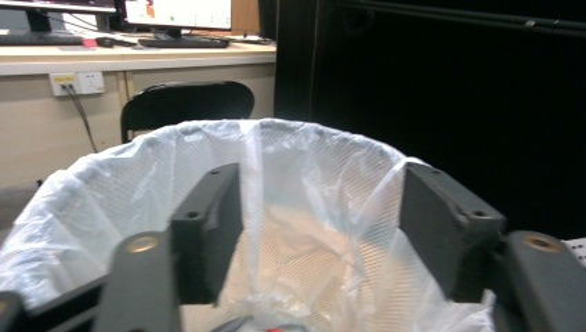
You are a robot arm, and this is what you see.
camera to the spot at pixel (528, 209) longer than camera to the bag located at (104, 187)? Return a boolean.
True
Given 3 meters, is the spot at pixel (387, 29) nearer the camera than that? Return a boolean.
True
The spot at pixel (358, 162) closer than the spot at pixel (495, 119)? Return a boolean.
True
Guess how far the spot at pixel (31, 152) is from the lens. Use m.
1.157 meters
what is distance of the spot at pixel (39, 123) to the camera
Use m.
1.130 meters
Estimate depth: the spot at pixel (524, 119). Use m.
1.064 meters
What is the Euclidean distance between the spot at pixel (495, 119) and the spot at pixel (31, 152), in m?
1.788 meters
